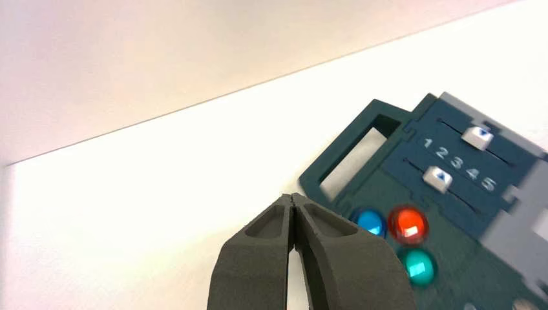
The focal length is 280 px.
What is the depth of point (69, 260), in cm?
36.5
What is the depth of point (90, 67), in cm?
32.9
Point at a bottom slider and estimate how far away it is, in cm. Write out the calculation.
Location: (437, 177)
Edges: (426, 171), (449, 186)
Size in pixels = √((449 - 426)² + (186 - 171)²) = 27 px
Physical size ≈ 2.4 cm
Depth = focal length · physical size / size in pixels = 280 · 2.4 / 27 = 24.9 cm
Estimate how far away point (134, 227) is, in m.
0.37
